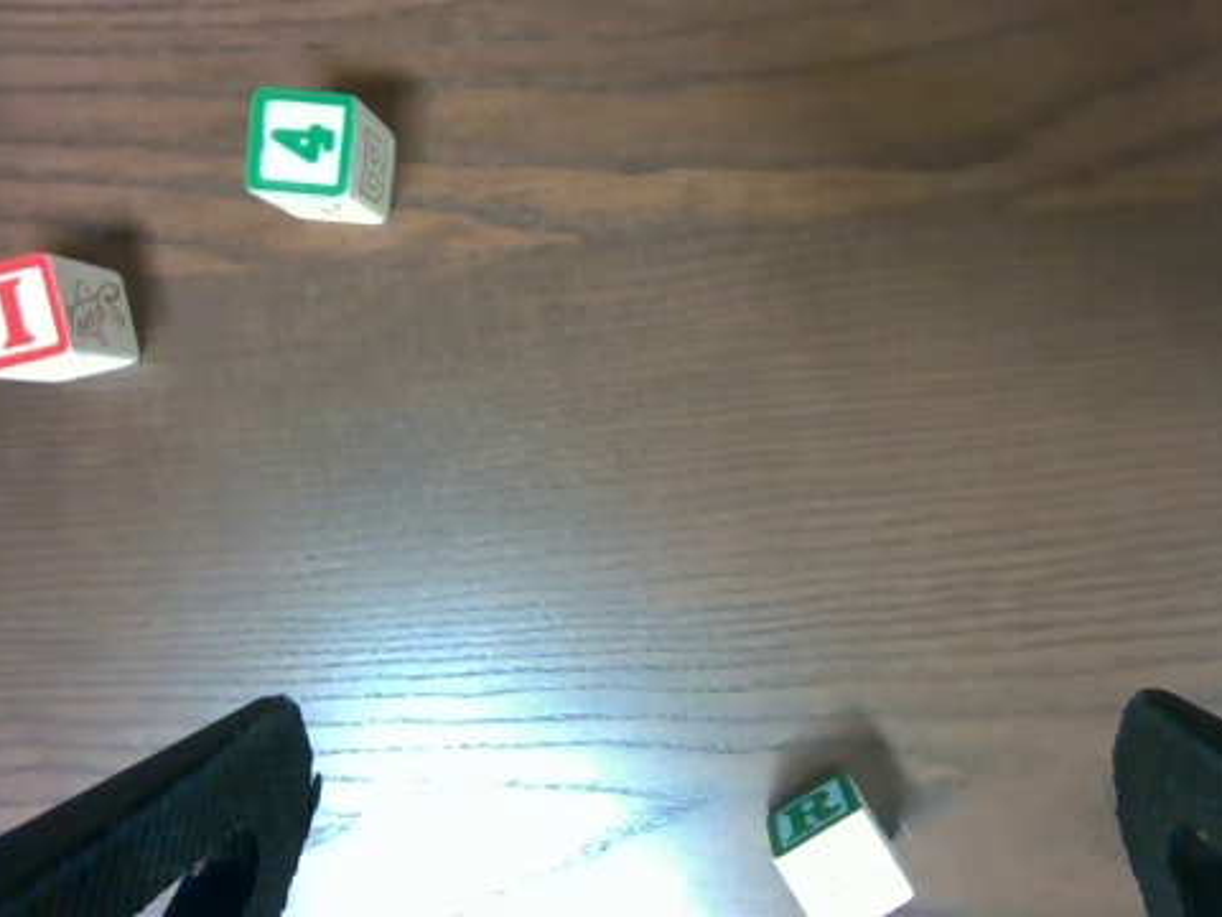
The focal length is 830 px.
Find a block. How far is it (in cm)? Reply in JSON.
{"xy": [42, 306], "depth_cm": 23.1}
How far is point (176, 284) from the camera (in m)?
0.262
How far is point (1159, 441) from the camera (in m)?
0.262
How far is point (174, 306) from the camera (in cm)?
26.2
